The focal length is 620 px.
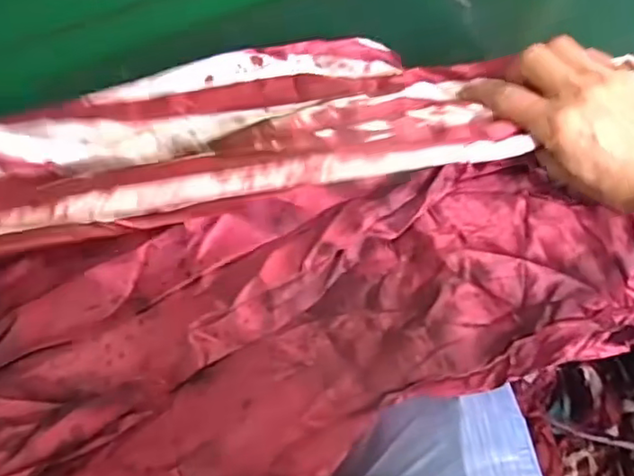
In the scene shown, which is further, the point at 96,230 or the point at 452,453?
the point at 452,453

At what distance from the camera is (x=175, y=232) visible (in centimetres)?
45.1

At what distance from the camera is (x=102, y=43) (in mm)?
581

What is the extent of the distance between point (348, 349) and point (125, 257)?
17.1cm

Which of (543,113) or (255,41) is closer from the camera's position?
(543,113)

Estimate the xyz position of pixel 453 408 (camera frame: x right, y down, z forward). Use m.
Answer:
(0.126, 0.155, 0.579)

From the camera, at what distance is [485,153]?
1.395ft

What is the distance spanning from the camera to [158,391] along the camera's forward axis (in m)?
0.41

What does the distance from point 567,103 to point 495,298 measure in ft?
0.46

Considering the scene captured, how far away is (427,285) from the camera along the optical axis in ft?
1.42

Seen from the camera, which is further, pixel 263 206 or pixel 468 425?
pixel 468 425

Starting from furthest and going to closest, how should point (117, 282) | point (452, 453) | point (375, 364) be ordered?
point (452, 453), point (117, 282), point (375, 364)

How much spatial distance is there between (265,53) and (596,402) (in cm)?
91.6

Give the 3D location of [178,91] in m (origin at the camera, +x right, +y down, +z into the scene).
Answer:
(-0.109, -0.117, 0.486)

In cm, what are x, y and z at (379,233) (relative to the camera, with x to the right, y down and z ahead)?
(4.6, -0.4, 45.2)

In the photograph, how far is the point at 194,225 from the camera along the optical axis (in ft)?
1.47

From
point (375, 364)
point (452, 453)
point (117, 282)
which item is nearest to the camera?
point (375, 364)

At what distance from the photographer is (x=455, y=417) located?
0.58m

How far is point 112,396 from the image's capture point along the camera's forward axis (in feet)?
1.32

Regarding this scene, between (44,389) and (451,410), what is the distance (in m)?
0.35

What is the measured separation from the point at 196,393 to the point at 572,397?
2.990 feet

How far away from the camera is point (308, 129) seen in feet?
1.44

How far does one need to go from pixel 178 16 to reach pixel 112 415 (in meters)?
0.38
